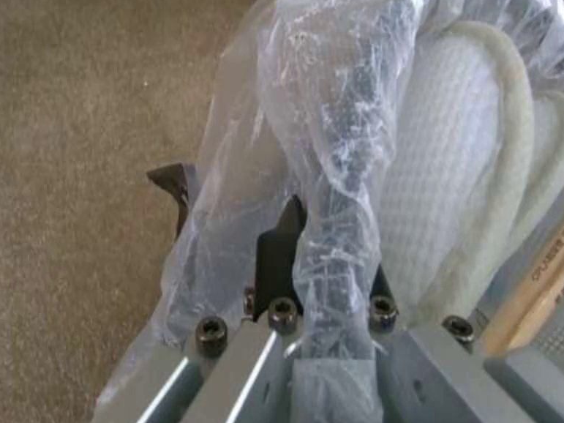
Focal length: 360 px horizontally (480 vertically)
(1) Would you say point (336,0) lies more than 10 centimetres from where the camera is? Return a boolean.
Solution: true
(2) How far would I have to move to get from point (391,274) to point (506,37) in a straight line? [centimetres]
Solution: 9.1 centimetres
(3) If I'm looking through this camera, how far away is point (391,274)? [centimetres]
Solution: 14.0 centimetres
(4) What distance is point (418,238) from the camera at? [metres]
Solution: 0.140 metres
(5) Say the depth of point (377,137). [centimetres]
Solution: 11.0 centimetres
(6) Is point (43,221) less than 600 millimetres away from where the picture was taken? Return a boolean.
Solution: true
